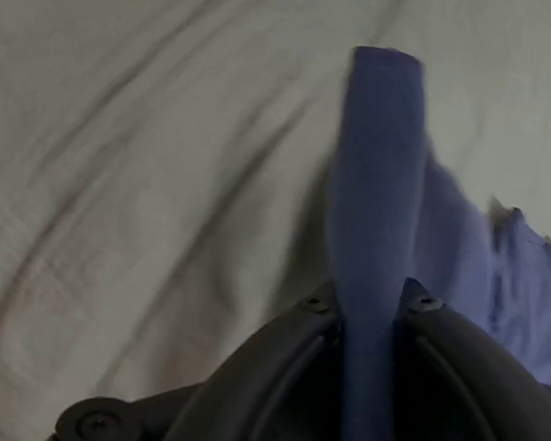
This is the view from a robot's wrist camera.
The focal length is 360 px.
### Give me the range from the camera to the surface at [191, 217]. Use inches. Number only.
6.9

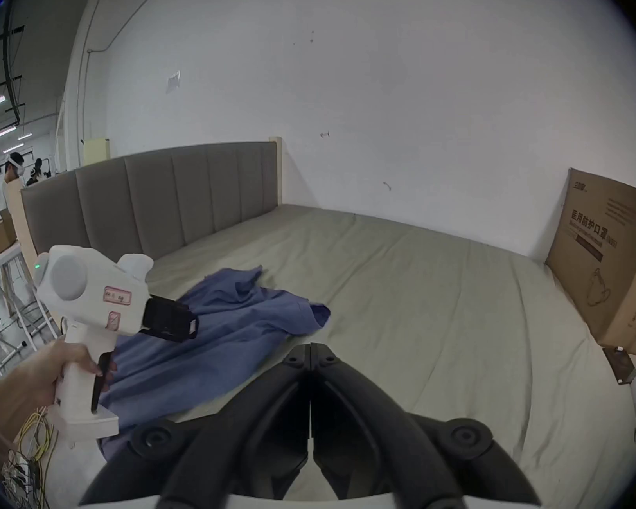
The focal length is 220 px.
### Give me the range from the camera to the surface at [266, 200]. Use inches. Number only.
43.1

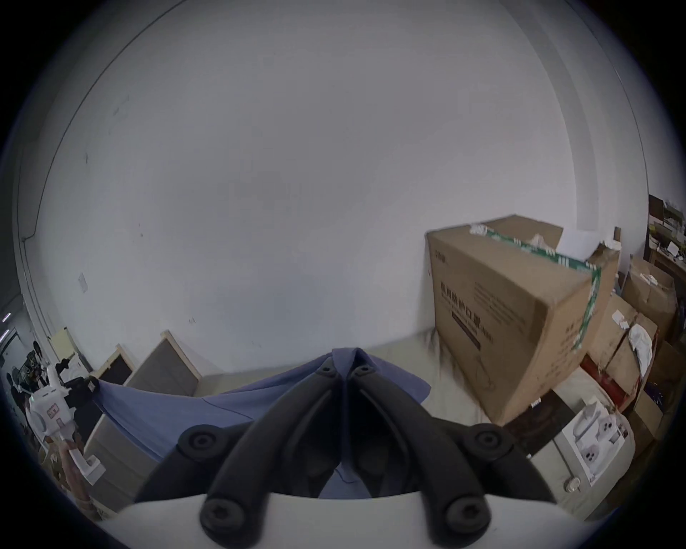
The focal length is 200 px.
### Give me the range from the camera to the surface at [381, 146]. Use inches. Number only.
26.3

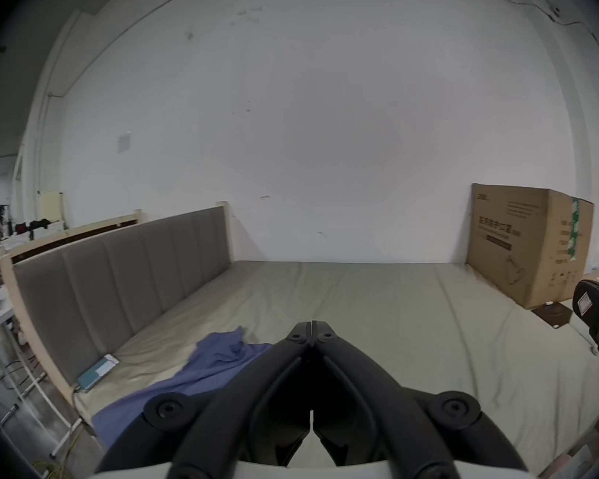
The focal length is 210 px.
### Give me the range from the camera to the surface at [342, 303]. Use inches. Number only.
29.9

